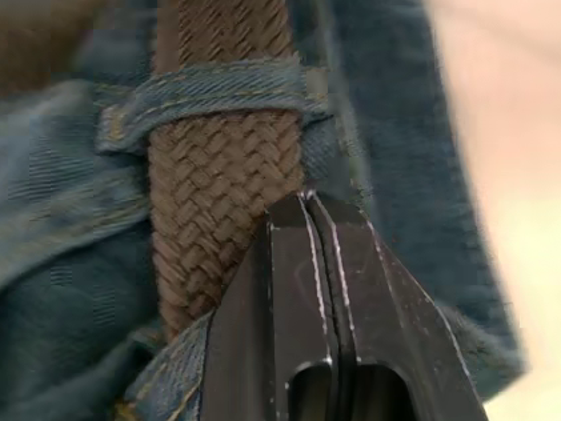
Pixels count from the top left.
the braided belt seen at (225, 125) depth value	99 millimeters.
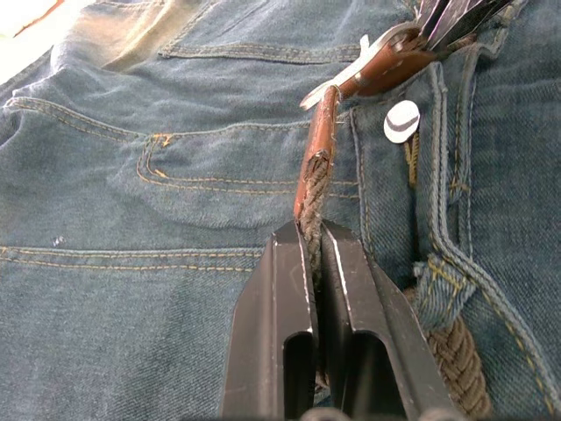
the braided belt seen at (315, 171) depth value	89 millimeters.
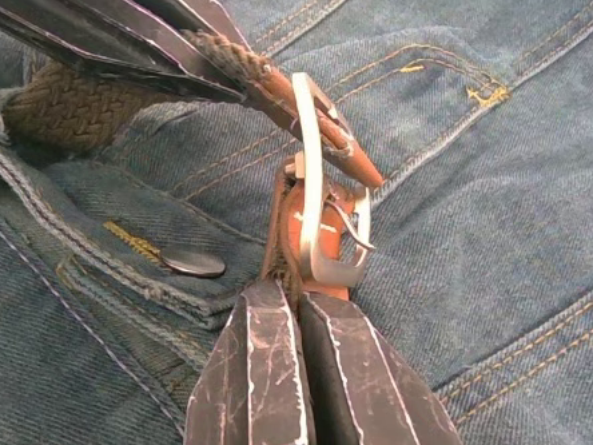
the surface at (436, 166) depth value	177 millimeters.
